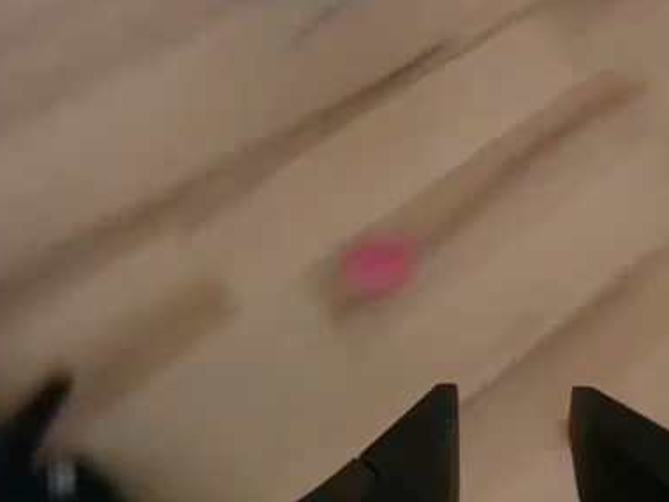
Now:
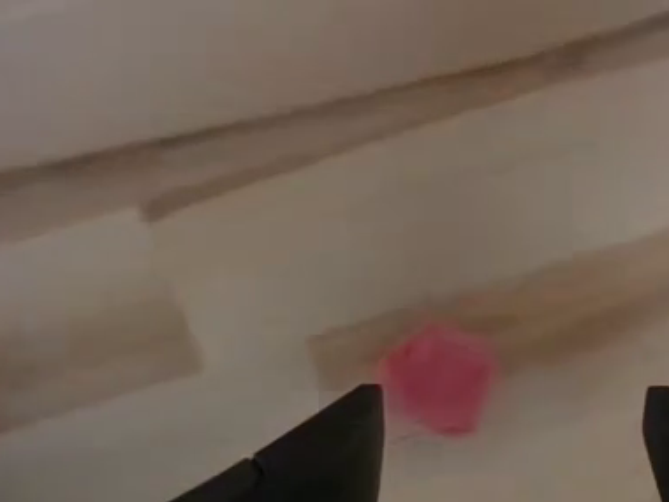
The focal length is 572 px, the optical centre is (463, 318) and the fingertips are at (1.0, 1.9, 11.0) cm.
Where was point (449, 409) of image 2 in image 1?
[388, 270]
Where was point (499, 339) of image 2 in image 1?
[407, 223]
